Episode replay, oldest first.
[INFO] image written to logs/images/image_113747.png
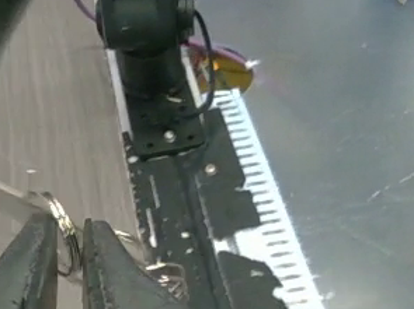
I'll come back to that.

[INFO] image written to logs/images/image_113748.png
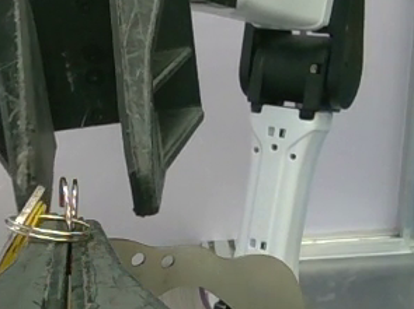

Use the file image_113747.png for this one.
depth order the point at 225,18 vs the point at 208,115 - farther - the point at 225,18
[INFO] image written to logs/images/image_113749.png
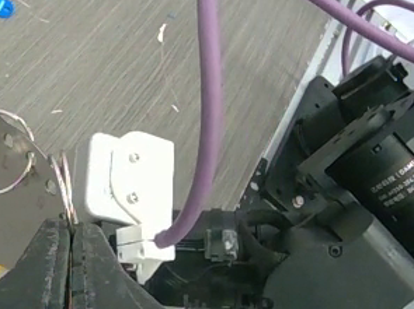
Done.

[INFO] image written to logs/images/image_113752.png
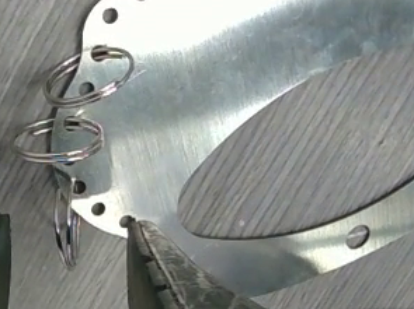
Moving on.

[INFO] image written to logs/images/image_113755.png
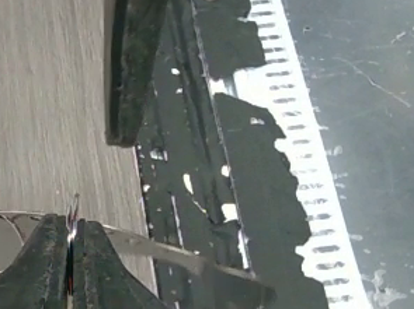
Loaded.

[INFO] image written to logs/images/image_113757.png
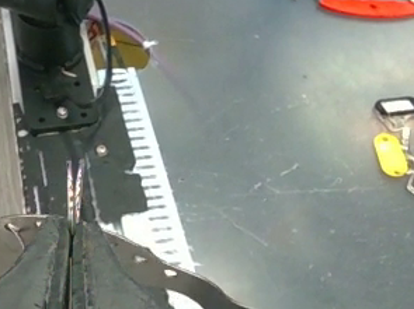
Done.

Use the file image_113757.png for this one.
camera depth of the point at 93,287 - 95 mm
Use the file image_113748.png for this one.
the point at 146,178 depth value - 148 mm
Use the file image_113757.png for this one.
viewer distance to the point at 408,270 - 542 mm
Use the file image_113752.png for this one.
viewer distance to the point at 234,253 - 195 mm
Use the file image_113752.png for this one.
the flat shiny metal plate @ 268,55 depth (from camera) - 176 mm
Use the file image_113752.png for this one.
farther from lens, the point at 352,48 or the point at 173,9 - the point at 352,48
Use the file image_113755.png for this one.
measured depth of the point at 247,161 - 433 mm
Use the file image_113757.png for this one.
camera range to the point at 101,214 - 516 mm
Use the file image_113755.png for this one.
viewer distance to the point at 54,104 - 437 mm
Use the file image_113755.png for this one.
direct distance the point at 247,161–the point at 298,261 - 75 mm
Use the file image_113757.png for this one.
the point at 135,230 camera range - 514 mm
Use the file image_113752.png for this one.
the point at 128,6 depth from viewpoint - 152 mm
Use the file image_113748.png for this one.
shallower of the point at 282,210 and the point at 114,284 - the point at 114,284
